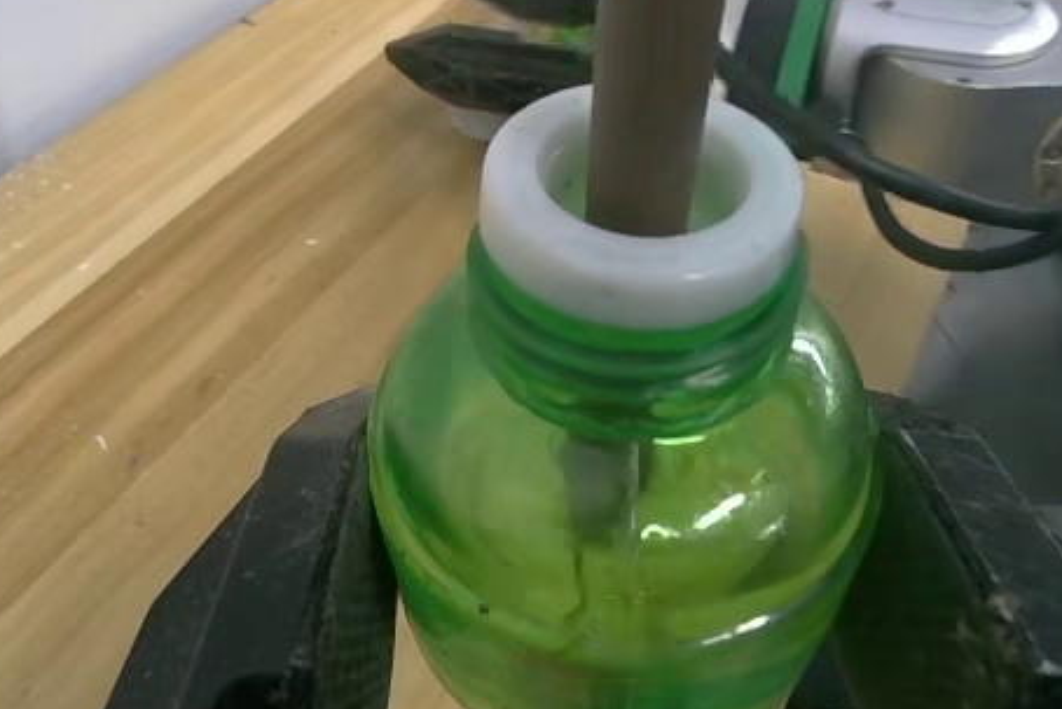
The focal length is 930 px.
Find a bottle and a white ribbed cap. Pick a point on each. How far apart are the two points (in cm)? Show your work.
Bottle: at (628, 487), depth ≈ 6.4 cm
White ribbed cap: at (607, 277), depth ≈ 5.8 cm
Gap across the image ≈ 1.4 cm
Depth gap = 6.4 - 5.8 = 0.6 cm
Distance = sqrt(gap across the image^2 + depth gap^2) = sqrt(1.4^2 + 0.6^2) = 1.5 cm
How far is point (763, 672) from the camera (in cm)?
7.1
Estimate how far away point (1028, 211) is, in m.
0.245
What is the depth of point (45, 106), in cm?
32.0
